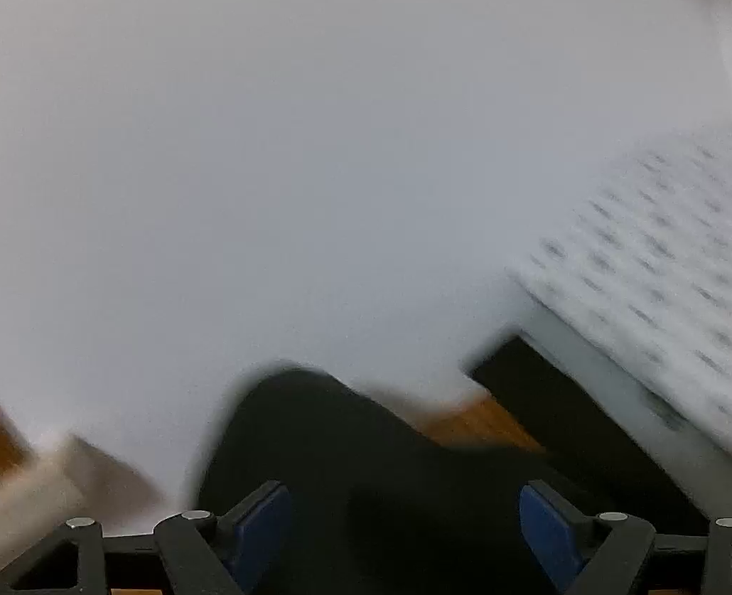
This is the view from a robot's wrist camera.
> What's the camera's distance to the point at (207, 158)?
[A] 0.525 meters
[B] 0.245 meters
[B]
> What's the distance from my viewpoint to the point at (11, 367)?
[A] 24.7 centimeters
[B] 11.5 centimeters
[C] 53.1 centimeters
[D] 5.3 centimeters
[A]
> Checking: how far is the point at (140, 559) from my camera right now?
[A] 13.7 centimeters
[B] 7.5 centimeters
[B]
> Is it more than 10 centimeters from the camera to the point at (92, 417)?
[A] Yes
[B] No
[A]
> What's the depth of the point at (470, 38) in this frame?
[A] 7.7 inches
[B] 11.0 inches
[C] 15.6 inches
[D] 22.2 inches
[B]
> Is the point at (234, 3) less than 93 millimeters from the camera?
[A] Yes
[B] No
[B]
